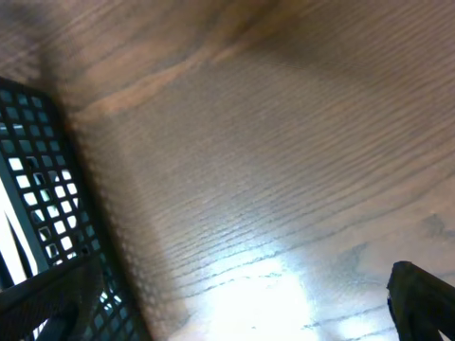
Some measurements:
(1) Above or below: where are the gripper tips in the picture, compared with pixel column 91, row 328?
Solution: above
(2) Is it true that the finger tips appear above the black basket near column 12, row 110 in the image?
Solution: no
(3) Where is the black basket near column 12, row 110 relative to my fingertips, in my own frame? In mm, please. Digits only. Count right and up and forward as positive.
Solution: (-162, 20, 138)
